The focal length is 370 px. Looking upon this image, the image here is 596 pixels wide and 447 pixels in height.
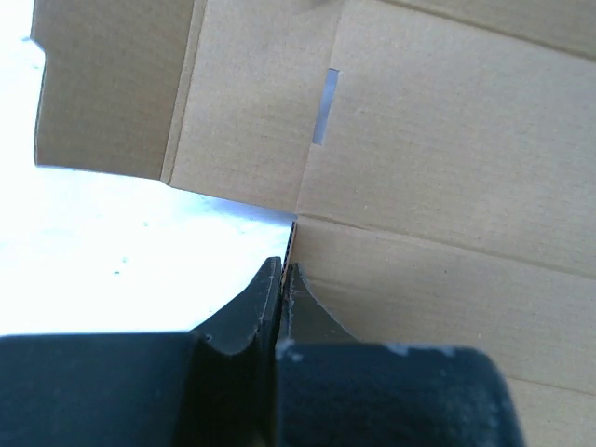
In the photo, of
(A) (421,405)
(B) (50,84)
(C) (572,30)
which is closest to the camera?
(A) (421,405)

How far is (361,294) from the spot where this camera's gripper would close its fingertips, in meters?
0.041

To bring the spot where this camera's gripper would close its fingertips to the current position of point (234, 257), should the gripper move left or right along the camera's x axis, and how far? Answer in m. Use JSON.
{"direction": "left", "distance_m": 0.024}

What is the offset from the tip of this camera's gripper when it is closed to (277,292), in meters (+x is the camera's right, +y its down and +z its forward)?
(-0.001, 0.002, -0.043)

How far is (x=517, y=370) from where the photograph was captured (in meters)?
0.168

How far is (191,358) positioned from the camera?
0.120 ft

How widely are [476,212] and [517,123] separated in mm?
44

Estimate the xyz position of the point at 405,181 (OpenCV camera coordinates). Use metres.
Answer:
(0.050, -0.021, 0.166)

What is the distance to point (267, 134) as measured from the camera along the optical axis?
162mm

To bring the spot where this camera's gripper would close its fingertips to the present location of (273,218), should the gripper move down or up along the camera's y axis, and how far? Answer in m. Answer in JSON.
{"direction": "up", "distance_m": 0.022}

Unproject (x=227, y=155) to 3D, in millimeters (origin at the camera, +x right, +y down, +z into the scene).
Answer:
(-30, -32, 161)

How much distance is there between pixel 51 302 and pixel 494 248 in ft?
0.679

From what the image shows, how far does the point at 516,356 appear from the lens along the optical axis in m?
0.168

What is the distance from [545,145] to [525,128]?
1.2cm

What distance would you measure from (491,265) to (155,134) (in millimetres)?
159

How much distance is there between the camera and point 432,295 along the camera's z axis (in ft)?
0.544

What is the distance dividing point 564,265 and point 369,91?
12.0 cm

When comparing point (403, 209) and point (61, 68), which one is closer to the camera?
point (61, 68)

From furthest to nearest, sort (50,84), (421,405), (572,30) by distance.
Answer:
(572,30), (50,84), (421,405)

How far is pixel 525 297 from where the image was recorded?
6.59 inches

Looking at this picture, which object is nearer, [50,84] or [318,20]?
[50,84]

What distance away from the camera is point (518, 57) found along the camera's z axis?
162 millimetres

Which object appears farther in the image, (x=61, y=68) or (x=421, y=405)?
(x=61, y=68)

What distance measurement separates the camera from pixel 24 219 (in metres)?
0.176

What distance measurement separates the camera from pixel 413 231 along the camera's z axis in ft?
0.545

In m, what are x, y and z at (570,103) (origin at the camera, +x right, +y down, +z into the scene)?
(0.124, -0.056, 0.163)

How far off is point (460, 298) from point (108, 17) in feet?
0.585
